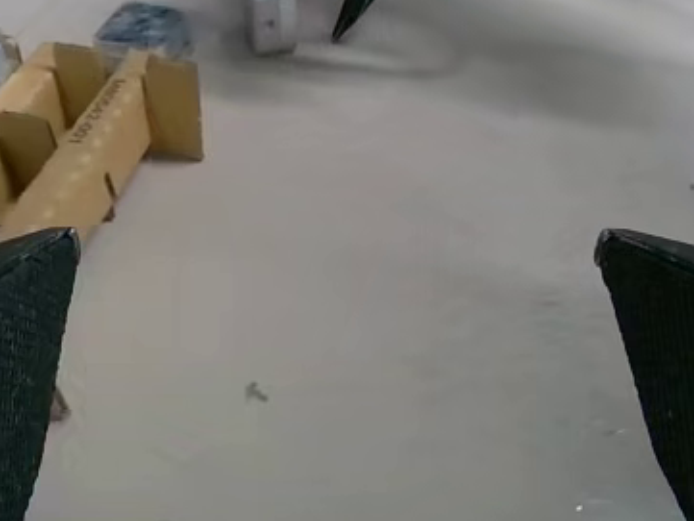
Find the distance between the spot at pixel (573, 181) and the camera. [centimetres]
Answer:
That's 32.2cm.
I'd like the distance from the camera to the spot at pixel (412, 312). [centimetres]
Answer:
I'd say 27.4cm.
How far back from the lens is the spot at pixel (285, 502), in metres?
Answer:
0.228m.
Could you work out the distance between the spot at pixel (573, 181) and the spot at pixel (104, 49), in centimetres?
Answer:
Around 20.7cm.
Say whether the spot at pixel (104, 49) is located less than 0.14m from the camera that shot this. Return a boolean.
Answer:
False
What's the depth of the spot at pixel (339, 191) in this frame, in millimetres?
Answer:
The spot at pixel (339, 191) sits about 316mm away.
